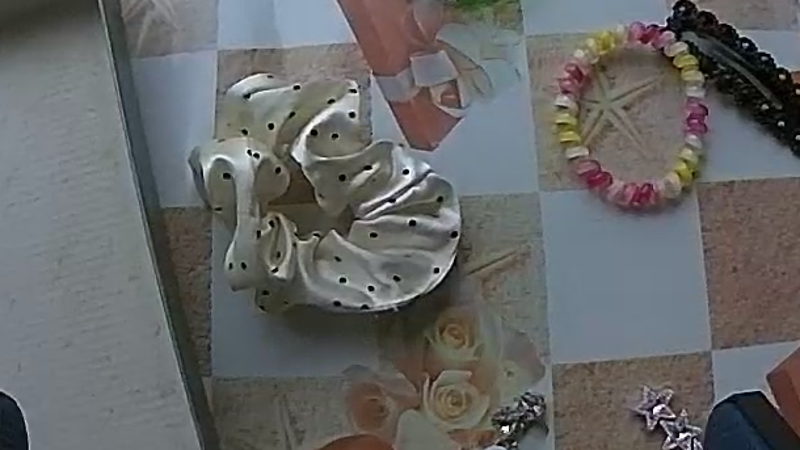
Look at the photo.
- Would you mind estimating how wide the cream scrunchie seen at (340, 221) is in cm? A rough figure will do.
- Just about 9 cm.
- Depth estimate for the black beaded clip seen at (741, 74), please. (in cm) A rough figure will do.
- Estimated at 31 cm.
